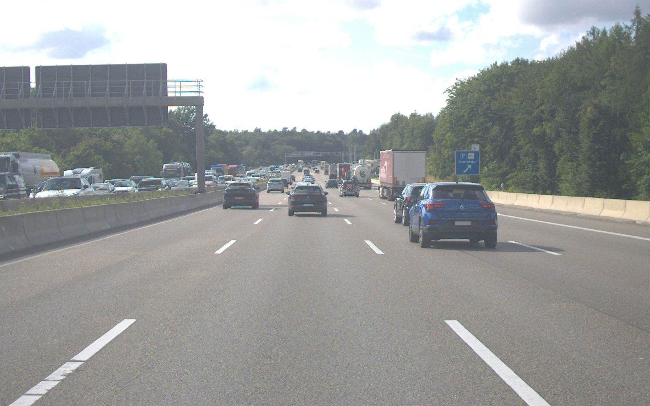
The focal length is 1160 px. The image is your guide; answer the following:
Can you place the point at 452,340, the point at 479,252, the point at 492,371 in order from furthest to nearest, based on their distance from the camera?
the point at 479,252
the point at 452,340
the point at 492,371

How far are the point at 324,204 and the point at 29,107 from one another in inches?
1436

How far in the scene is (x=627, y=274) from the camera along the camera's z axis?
19392 millimetres

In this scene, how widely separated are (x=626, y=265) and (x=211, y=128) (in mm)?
59186

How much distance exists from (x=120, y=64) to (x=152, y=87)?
2.67 metres

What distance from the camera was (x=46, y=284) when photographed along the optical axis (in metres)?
17.2

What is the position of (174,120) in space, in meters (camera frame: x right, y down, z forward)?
(-10.18, -5.36, 79.81)

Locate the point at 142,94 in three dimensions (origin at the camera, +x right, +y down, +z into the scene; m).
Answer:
(-12.19, -7.00, 78.39)

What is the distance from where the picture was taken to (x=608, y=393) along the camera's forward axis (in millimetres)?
8449

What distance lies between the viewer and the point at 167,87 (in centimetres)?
7984

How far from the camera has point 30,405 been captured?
7911mm

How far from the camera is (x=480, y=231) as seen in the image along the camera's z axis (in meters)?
25.5

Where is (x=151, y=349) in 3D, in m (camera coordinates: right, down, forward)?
(-1.56, 1.37, 10.56)

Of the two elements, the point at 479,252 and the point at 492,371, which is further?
the point at 479,252

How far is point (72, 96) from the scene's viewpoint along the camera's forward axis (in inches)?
3081

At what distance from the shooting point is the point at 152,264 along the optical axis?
21146 millimetres

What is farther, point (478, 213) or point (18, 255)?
point (478, 213)

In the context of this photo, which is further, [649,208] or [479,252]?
[649,208]

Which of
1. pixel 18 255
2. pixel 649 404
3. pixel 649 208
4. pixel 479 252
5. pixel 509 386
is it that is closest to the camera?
pixel 649 404

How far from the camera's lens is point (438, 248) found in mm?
26103

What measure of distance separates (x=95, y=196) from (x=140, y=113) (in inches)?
1592

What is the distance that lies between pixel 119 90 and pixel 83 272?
60.5 m

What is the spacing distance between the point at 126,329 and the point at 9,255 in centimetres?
1189
